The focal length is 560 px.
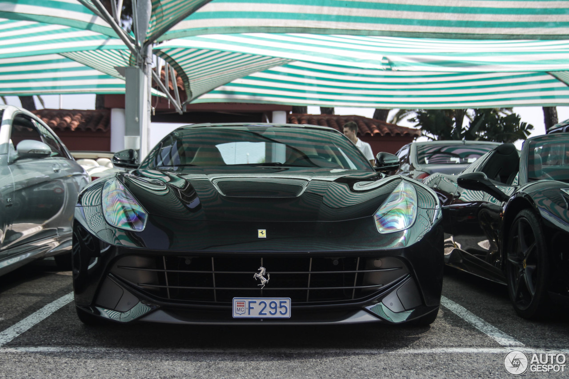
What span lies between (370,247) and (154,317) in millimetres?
1007

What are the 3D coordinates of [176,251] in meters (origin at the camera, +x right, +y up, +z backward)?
(-0.47, -0.27, -2.42)

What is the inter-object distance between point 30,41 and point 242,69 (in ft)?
12.9

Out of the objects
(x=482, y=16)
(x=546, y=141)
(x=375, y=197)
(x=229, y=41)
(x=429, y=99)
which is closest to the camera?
(x=375, y=197)

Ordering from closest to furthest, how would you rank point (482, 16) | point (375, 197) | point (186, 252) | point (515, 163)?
point (186, 252)
point (375, 197)
point (515, 163)
point (482, 16)

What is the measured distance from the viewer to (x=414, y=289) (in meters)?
2.61

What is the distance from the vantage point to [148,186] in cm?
296

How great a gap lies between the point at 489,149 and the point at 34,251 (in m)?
6.25

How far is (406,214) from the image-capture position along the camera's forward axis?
108 inches

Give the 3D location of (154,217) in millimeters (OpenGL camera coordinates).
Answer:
(-605, -133, -2609)

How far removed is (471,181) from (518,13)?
3917 mm

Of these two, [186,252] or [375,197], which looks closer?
[186,252]

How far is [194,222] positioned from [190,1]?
4.62 meters

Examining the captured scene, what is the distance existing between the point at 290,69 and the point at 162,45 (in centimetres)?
423

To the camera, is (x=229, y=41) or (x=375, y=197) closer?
(x=375, y=197)

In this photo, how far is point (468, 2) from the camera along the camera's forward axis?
652 cm

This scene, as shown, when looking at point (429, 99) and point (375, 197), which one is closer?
point (375, 197)

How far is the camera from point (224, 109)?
1827cm

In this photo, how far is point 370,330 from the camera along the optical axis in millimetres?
2957

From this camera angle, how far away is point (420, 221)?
8.98 feet

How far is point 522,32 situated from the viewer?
679 centimetres

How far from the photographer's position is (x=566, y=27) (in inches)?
263

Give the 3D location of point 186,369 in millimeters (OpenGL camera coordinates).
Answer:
(-404, -744, -2305)
